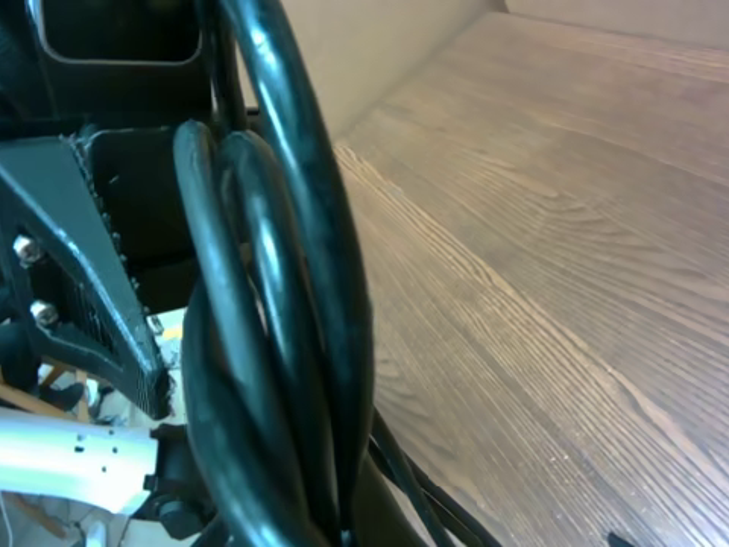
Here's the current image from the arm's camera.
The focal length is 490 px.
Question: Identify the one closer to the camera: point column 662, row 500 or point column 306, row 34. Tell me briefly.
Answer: Point column 662, row 500 sits closer.

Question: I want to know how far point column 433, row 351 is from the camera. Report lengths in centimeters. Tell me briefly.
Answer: It's about 56.6 centimetres away.

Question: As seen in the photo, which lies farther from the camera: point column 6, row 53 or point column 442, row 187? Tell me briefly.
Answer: Point column 442, row 187 is further away.

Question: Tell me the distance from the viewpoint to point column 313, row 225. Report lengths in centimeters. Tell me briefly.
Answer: Depth: 6.7 centimetres.

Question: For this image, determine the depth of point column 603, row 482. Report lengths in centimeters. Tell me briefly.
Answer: About 41.3 centimetres.

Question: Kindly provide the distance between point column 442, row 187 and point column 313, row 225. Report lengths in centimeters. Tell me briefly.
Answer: ~67.6 centimetres

